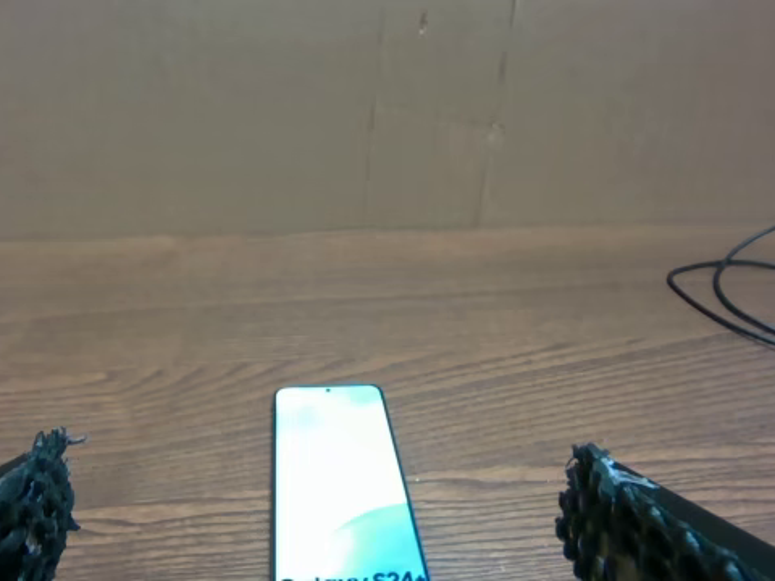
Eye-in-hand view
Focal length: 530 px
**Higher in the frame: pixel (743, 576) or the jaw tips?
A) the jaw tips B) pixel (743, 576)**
A

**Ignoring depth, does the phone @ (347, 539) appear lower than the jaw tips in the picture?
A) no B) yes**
B

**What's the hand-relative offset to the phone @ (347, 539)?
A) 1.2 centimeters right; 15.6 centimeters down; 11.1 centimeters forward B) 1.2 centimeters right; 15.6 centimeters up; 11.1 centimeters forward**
A

